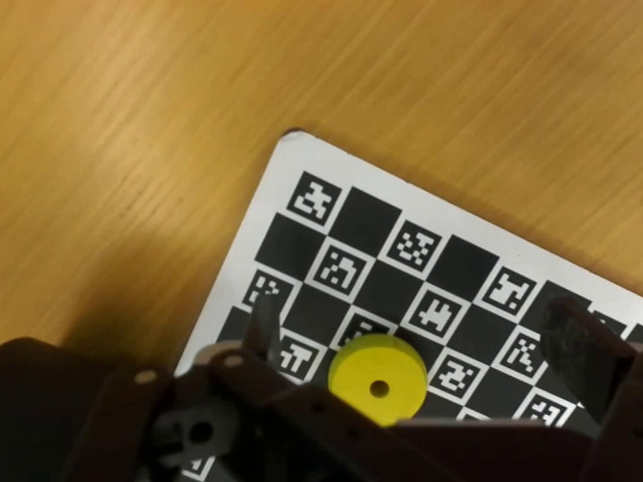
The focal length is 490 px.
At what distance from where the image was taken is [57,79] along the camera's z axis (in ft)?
0.56

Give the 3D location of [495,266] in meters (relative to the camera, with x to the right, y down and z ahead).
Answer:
(0.064, 0.009, 0.180)

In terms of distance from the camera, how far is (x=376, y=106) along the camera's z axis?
169 millimetres

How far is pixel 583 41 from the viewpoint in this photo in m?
0.16

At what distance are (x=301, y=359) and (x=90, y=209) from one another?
0.10m

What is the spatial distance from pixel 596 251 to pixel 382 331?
85mm

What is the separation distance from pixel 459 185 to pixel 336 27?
0.07 metres

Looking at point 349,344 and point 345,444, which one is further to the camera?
point 349,344

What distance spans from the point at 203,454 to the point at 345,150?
108 millimetres

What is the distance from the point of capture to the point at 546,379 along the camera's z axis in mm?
192

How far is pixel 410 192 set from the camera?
17.2cm

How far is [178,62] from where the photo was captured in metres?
0.17

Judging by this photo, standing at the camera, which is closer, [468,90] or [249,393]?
[249,393]

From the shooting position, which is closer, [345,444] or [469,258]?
[345,444]

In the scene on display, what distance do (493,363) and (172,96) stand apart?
0.15m

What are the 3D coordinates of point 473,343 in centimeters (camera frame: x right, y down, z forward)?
(5.8, 3.9, 18.8)

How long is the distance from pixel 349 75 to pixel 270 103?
2.9 centimetres

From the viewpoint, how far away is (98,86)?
17.1cm

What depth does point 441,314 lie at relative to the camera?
0.607 ft

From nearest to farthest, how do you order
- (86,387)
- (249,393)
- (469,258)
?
1. (249,393)
2. (86,387)
3. (469,258)

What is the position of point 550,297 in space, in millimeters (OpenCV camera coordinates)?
(85, 21, 183)

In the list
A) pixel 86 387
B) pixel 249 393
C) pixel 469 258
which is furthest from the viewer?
pixel 469 258

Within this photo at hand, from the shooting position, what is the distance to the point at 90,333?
20.4cm
